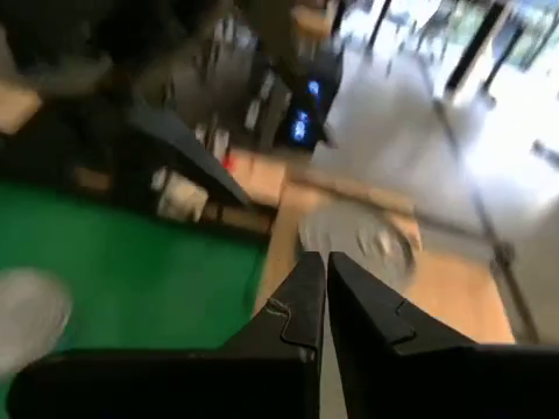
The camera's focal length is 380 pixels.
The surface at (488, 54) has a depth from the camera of 356.0cm.
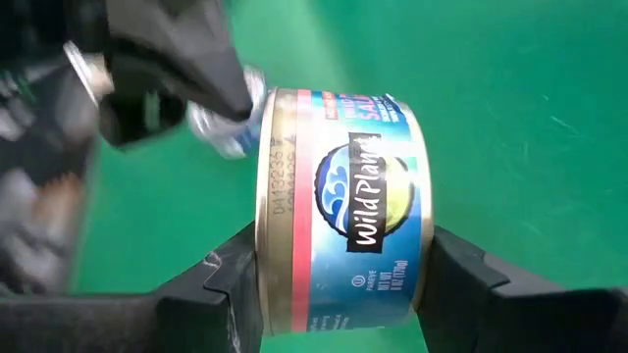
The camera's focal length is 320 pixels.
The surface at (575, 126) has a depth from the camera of 20.3cm.
